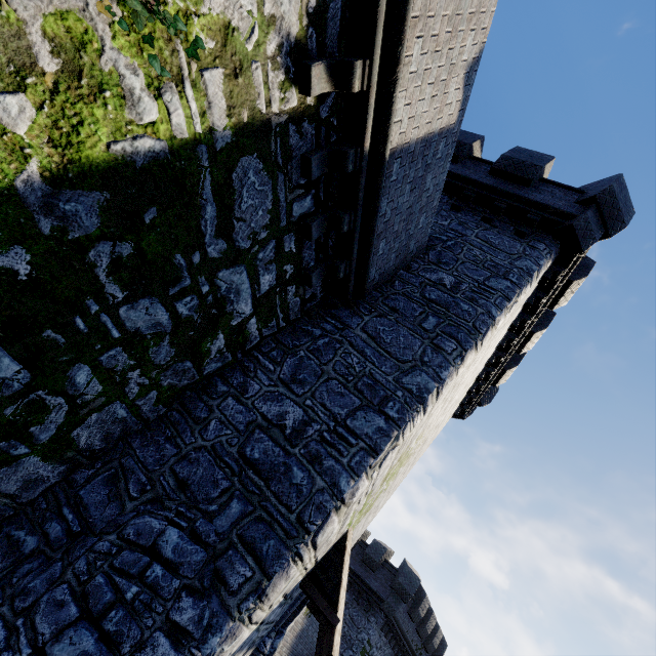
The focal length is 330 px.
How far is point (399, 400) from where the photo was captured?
18.2 ft

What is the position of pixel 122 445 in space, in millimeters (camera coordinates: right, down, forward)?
(-3054, 1744, 4875)

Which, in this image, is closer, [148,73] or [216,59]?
[148,73]

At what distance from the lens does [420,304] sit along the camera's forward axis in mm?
7172

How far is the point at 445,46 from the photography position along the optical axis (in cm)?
478

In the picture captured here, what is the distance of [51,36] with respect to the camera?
7.66ft

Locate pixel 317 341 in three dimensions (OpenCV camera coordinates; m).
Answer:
(-0.21, 0.27, 6.36)

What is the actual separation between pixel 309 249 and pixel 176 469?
401 centimetres

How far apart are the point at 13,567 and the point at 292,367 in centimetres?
425

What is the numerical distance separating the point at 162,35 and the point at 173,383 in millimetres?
4179

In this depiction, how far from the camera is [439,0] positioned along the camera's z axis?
165 inches

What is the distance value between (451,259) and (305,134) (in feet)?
17.4

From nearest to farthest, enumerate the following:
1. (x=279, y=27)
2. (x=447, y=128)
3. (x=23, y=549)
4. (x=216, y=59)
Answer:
(x=216, y=59) < (x=279, y=27) < (x=23, y=549) < (x=447, y=128)

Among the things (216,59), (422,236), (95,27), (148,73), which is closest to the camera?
(95,27)

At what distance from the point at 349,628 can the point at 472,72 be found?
30099 millimetres

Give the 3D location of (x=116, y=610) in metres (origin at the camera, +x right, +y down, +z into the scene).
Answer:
(-2.20, 2.93, 3.40)

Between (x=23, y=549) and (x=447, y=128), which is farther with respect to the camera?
(x=447, y=128)

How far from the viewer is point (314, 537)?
436 centimetres

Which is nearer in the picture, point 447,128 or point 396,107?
point 396,107

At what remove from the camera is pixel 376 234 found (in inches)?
245

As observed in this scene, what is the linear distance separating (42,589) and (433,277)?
8145 millimetres

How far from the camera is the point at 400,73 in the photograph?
169 inches

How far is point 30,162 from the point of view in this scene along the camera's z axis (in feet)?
8.52
